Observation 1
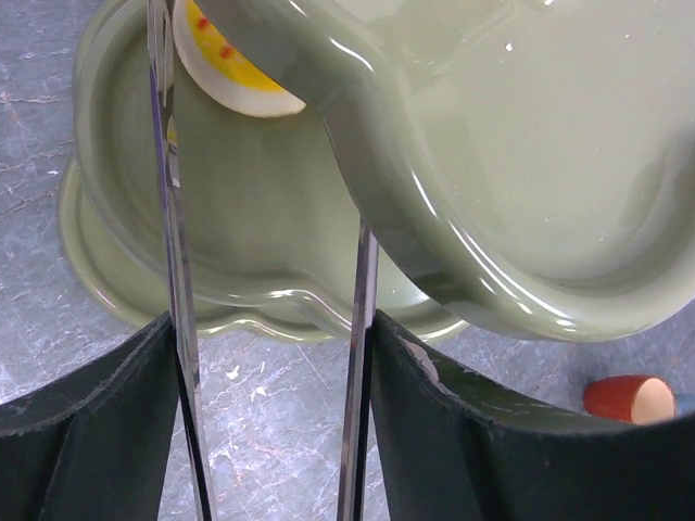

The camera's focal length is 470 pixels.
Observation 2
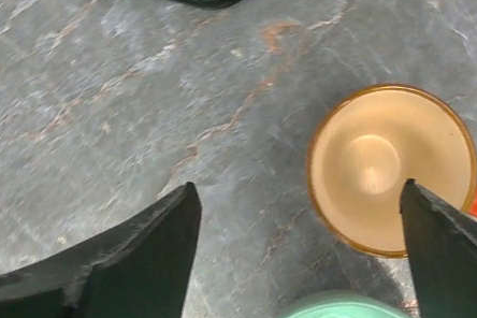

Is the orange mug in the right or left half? right
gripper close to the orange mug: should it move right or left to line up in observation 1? right
